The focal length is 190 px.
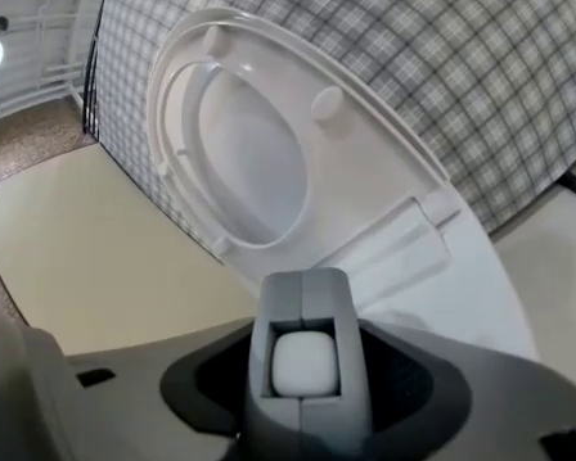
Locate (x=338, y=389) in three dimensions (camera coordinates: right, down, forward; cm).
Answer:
(1.9, 6.7, 6.7)

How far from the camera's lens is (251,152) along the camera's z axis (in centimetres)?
31.5

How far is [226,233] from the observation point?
33.8 centimetres

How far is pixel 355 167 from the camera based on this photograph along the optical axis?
0.659 ft

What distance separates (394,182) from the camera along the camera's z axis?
192mm

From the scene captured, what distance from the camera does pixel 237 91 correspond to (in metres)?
0.28

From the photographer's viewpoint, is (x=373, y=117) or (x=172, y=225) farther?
(x=172, y=225)

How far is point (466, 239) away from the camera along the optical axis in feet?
0.45

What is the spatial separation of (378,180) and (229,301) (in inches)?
40.67

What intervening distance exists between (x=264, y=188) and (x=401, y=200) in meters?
0.22

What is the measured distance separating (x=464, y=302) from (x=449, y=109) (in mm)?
434

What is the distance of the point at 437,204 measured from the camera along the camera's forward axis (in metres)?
0.17

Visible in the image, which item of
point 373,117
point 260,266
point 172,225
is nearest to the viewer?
point 373,117

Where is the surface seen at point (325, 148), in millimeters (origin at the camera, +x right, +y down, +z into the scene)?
(41, -91, 200)

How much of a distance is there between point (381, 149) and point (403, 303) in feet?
0.53

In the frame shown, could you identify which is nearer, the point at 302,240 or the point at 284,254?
the point at 302,240

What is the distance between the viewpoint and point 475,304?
0.332 feet

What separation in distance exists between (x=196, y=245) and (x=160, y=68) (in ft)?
3.18

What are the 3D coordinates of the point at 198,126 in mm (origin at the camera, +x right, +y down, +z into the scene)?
(-181, -203, 344)

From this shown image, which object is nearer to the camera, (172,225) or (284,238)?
(284,238)

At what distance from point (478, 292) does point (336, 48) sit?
1.609ft

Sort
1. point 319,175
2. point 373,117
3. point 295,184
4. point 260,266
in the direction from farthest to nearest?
point 260,266 → point 295,184 → point 319,175 → point 373,117

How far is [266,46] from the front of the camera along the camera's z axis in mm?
173
